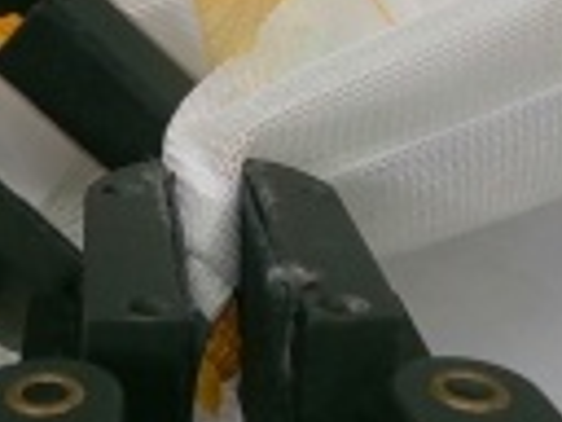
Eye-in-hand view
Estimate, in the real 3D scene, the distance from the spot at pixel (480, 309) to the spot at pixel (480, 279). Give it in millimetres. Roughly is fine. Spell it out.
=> six millimetres
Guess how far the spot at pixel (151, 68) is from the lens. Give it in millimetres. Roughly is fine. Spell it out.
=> one hundred forty-one millimetres
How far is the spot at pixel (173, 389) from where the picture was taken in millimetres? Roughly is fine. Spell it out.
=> seventy-six millimetres
